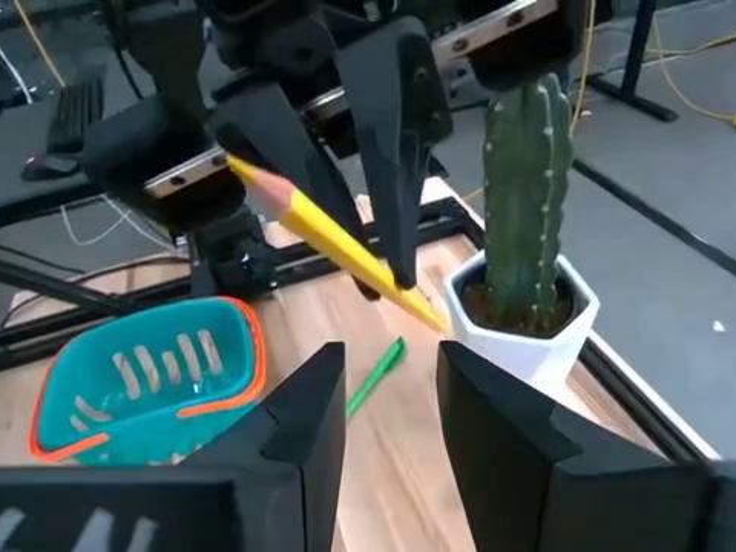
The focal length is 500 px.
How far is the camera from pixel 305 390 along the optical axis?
0.079 m

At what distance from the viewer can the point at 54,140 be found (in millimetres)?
1060

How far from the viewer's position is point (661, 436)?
49.9cm

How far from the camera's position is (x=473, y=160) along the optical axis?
9.126 ft

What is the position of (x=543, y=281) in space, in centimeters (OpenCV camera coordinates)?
(15.6, 0.5, 44.9)

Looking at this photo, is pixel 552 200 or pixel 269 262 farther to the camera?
pixel 269 262

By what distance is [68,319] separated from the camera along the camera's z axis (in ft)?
2.313

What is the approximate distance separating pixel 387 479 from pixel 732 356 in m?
1.656

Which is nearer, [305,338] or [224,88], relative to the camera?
[224,88]

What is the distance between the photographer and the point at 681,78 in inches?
133.43

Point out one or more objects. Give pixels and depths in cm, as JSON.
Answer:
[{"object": "green cactus", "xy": [523, 183], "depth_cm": 38.0}]

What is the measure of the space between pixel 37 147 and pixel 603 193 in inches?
92.57

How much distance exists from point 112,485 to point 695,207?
275.1cm

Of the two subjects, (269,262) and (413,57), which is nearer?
(413,57)

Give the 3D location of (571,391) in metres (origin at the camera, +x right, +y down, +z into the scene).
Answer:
(0.224, 0.128, 0.556)

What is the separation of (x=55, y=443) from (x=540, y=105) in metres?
0.513

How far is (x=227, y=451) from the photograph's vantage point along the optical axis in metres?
0.060

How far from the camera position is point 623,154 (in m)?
2.735
